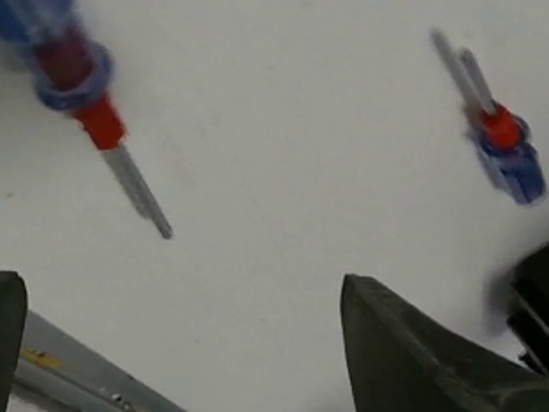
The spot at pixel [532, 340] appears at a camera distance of 55.7 cm.
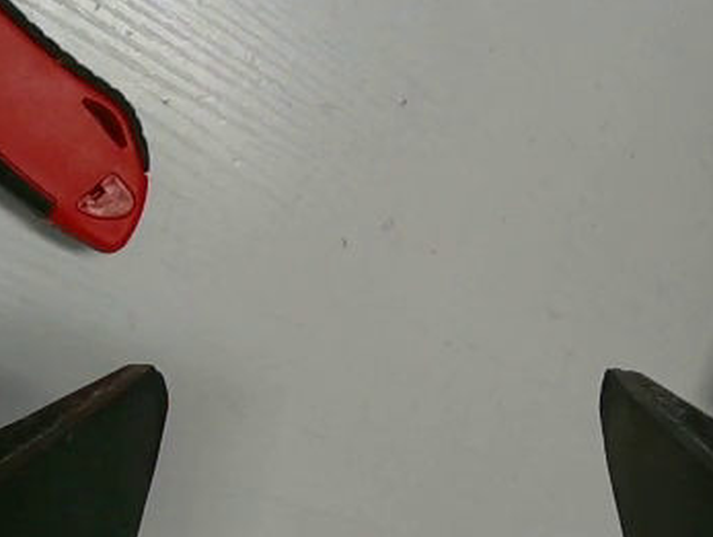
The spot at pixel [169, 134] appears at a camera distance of 25.3 cm.
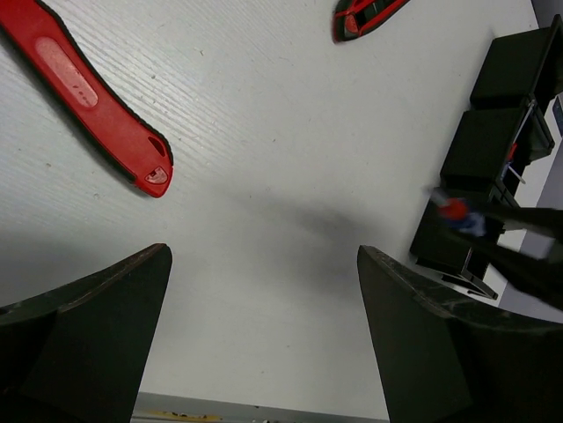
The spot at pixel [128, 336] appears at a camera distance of 11.1 cm.
